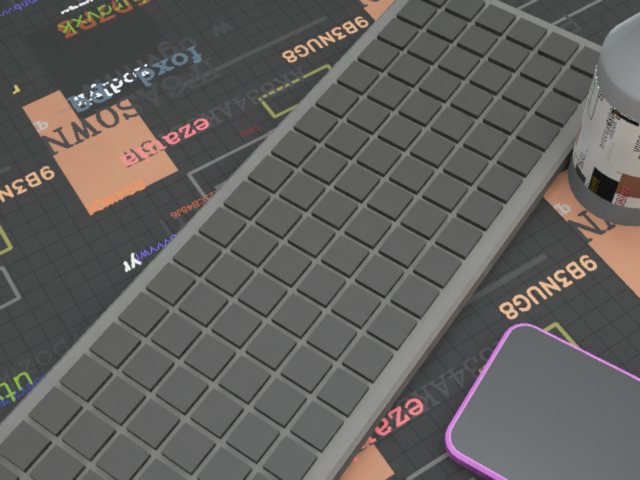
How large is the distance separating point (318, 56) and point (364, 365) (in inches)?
7.87

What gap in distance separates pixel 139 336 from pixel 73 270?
60 mm

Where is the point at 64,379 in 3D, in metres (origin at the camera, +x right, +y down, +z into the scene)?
(-0.110, 0.060, 0.445)

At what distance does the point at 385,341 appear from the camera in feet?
1.48

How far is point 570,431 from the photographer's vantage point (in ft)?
1.43

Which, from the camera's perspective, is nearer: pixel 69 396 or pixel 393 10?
pixel 69 396

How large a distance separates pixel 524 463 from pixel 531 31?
24.0cm

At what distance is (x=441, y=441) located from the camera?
1.452 ft

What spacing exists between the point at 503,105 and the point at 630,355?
0.466 ft

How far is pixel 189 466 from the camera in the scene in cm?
42.2

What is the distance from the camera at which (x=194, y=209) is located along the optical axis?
1.688 feet

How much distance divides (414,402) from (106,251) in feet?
0.54

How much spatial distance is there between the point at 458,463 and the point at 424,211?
0.12 metres

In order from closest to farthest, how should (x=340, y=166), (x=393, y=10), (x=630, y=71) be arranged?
(x=630, y=71) < (x=340, y=166) < (x=393, y=10)

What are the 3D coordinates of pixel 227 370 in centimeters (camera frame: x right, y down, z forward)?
(-4.0, 5.6, 44.9)

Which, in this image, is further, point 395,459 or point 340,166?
point 340,166

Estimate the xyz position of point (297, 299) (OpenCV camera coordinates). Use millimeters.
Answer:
(-10, 27, 464)

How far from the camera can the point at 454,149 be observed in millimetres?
513

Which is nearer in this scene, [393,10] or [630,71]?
[630,71]

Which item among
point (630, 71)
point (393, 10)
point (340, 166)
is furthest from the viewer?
point (393, 10)

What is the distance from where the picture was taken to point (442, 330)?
0.46m

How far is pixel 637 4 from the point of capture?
1.921 ft

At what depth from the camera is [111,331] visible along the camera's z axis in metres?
0.46
